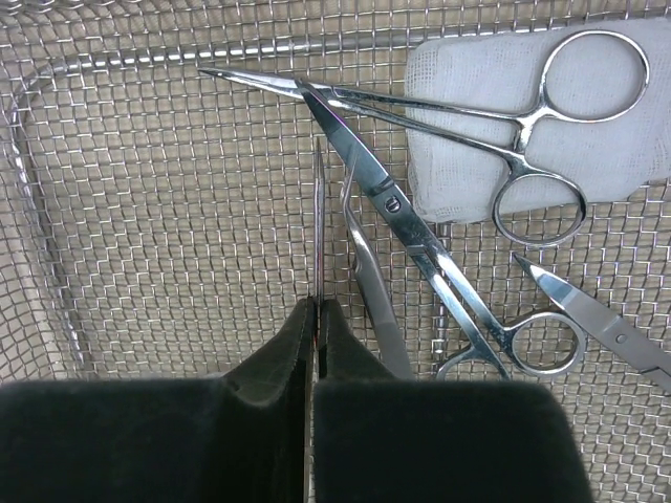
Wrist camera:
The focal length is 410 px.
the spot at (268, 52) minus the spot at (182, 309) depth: -4 cm
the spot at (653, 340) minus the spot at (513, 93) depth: 3 cm
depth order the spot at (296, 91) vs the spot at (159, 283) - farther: the spot at (159, 283)
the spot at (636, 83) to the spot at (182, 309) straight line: 17 cm
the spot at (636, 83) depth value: 11 cm
